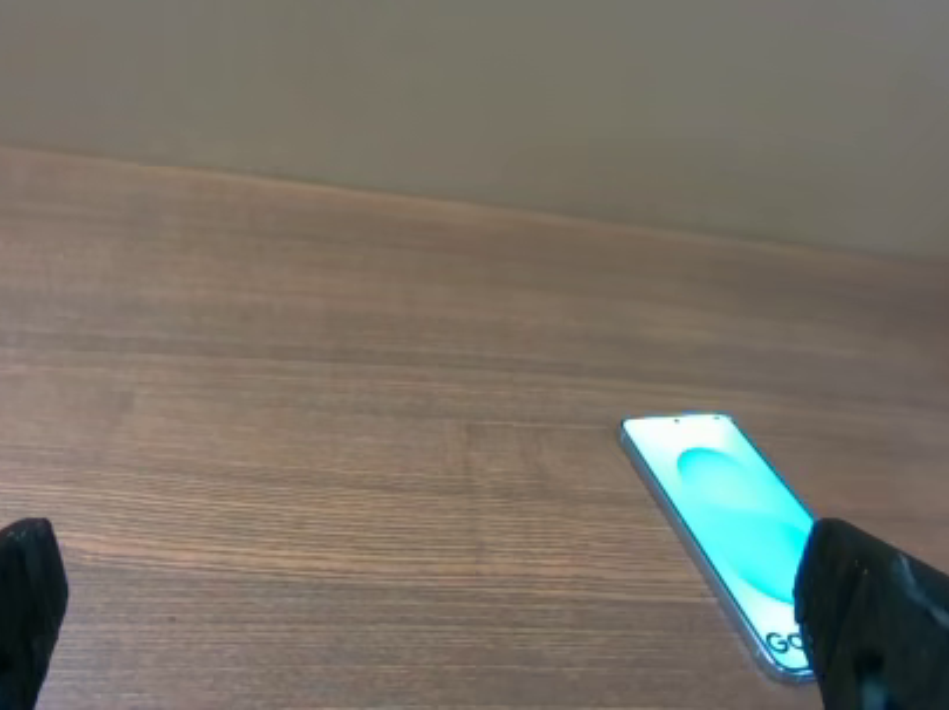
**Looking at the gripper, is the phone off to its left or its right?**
right

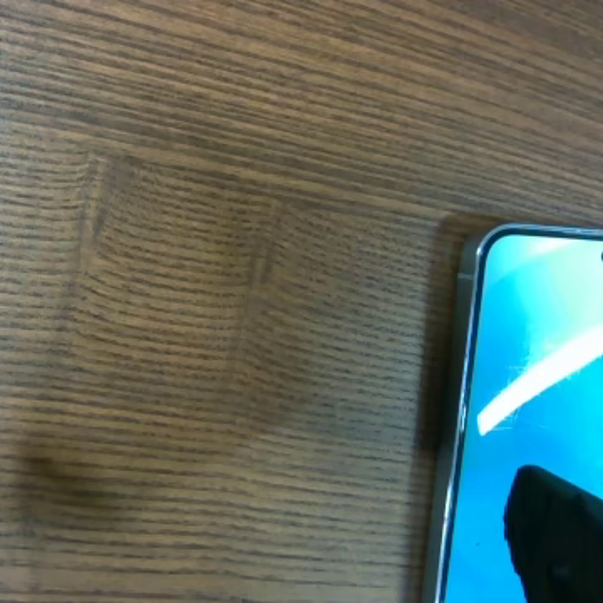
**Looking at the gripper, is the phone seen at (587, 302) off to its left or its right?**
right

